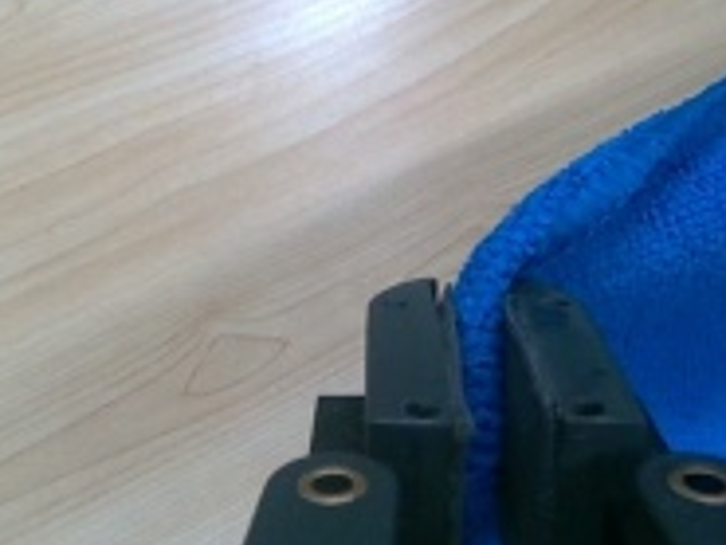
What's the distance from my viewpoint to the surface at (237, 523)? about 20.7cm
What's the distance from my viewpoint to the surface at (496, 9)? about 33.3cm
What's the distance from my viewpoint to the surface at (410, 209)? about 27.0cm
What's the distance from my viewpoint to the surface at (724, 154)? about 12.7cm
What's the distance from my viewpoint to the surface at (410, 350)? about 9.0cm
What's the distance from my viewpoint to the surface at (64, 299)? about 24.0cm
